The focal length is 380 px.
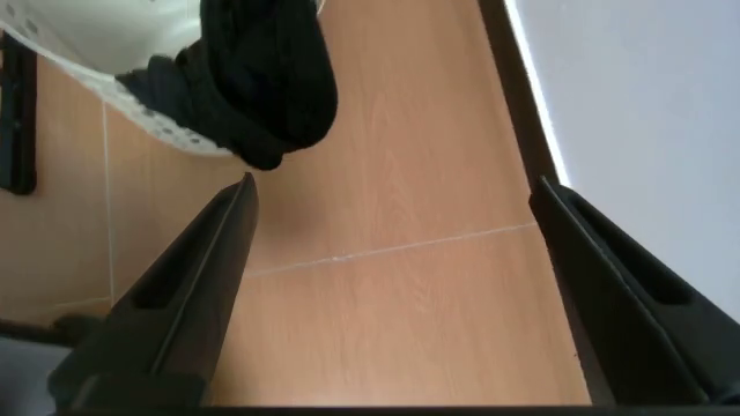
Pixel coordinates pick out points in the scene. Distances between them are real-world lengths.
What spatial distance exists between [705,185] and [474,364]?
459 mm

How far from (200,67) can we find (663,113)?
58.7 cm

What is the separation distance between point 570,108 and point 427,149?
0.274 m

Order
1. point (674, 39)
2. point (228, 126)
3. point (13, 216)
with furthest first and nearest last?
point (13, 216) → point (674, 39) → point (228, 126)

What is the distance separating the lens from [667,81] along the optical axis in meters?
0.501

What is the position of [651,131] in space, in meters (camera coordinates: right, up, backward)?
(0.404, 0.113, -0.534)

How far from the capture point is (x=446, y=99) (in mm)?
818

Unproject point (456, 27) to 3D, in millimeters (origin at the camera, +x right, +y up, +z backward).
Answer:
(200, 426, -869)

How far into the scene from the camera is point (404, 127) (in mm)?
786

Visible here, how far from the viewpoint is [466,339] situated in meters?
0.711

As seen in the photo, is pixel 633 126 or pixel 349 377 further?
pixel 349 377

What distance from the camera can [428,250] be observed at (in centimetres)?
73.8

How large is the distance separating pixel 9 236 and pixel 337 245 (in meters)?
0.559

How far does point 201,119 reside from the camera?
0.369m

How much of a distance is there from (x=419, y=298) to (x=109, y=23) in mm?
732

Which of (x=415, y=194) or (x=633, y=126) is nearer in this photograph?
(x=633, y=126)

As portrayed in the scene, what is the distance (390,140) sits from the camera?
2.543ft

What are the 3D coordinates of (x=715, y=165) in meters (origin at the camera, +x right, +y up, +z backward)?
(0.430, 0.055, -0.464)

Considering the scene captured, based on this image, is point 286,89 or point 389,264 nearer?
point 286,89

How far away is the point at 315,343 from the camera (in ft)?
2.185

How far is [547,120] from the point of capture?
2.408 feet

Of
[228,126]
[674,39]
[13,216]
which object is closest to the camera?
[228,126]

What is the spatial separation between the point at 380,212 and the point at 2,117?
0.682 metres
